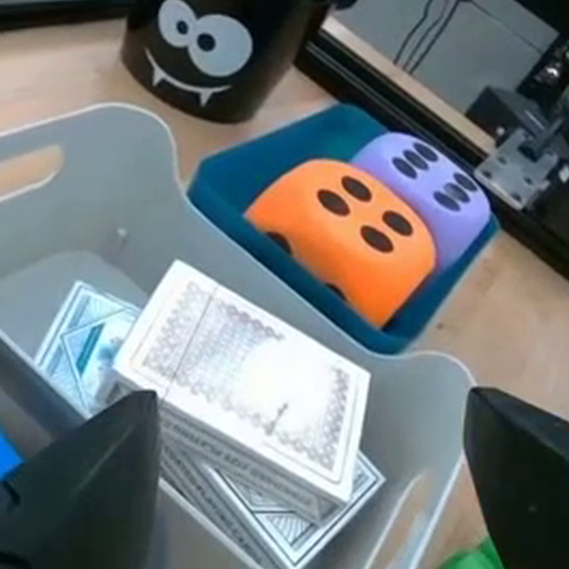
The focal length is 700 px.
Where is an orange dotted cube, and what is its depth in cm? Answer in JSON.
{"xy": [331, 215], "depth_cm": 31.0}
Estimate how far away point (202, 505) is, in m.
0.24
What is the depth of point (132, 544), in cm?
8.9
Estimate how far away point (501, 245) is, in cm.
56.4
